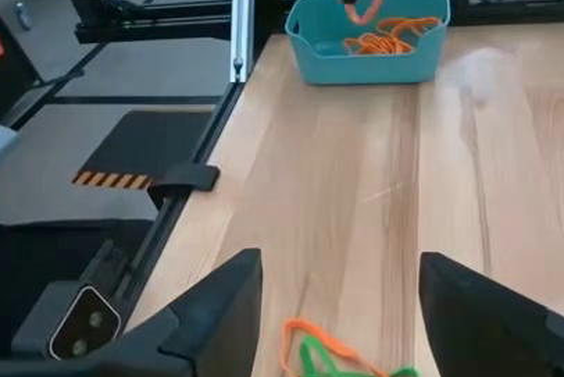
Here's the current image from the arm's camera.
### Using the camera on my hand, how far up or down is the teal basket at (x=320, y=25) from where I point? Roughly is fine.
Up by 5 cm.

### Along the line the hand is pointing, how far ahead of the fingertips does the teal basket lie? Roughly is fine.
43 cm.

